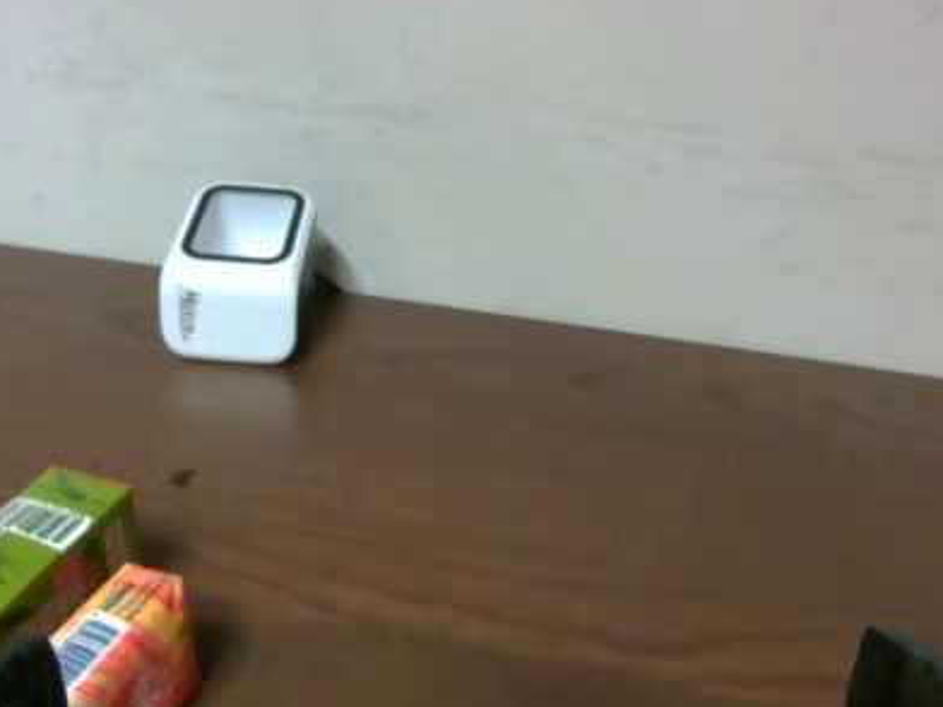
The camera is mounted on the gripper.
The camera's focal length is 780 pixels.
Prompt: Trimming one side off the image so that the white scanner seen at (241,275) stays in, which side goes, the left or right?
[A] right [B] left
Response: A

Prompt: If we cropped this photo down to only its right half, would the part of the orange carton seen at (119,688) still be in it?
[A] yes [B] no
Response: B

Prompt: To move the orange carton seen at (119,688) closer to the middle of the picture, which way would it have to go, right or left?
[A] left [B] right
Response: B

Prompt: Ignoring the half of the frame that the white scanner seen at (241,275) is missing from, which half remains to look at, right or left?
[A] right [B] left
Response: B

